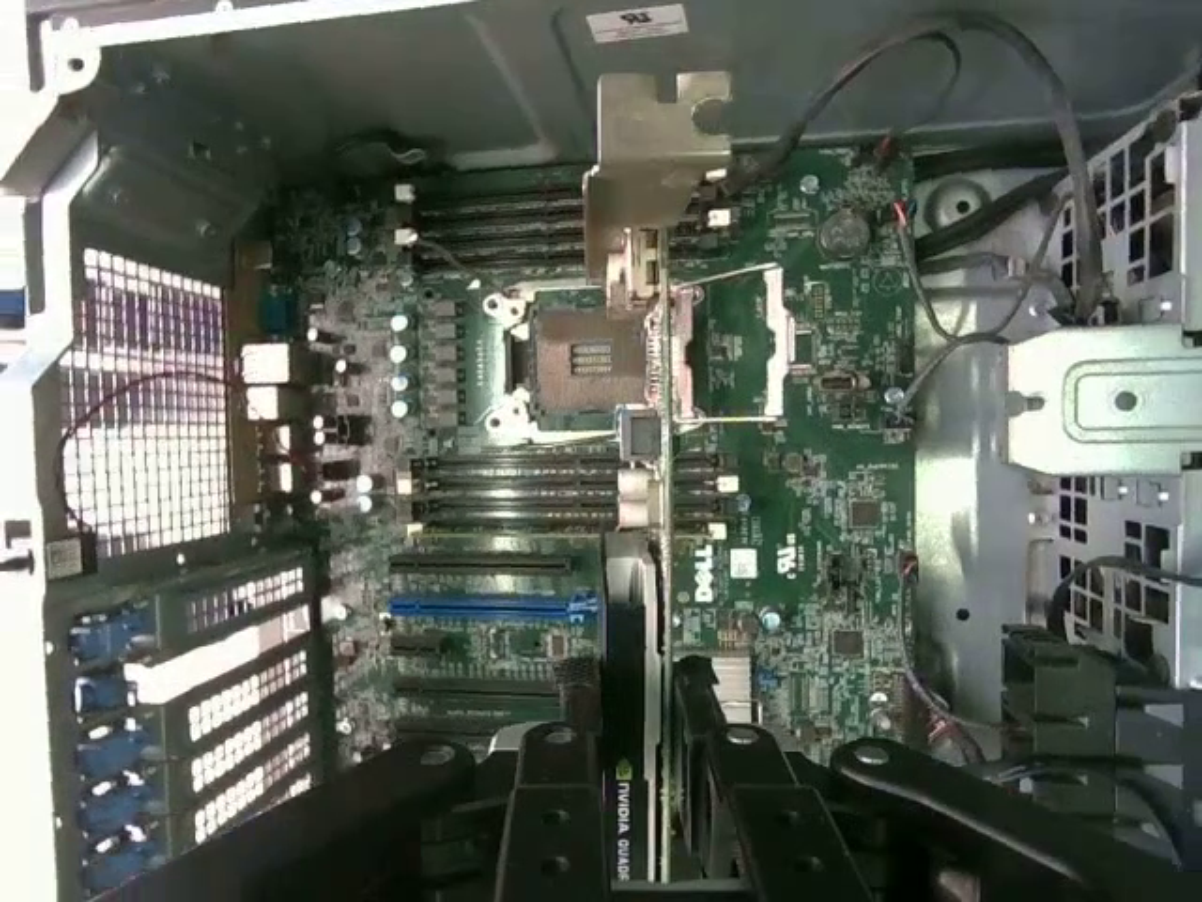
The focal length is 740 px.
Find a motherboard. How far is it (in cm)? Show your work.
Position in the image: (491, 421)
Endpoints: (315, 469), (912, 451)
Apparent span = sqrt((912 - 315)**2 + (469 - 451)**2) = 597 px
Actual span ~ 27.7 cm
Depth = focal length * actual span / apparent span = 740 * 27.7 / 597 = 34.3 cm
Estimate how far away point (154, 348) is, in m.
0.292
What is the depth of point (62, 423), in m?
0.240
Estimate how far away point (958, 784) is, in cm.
9.4
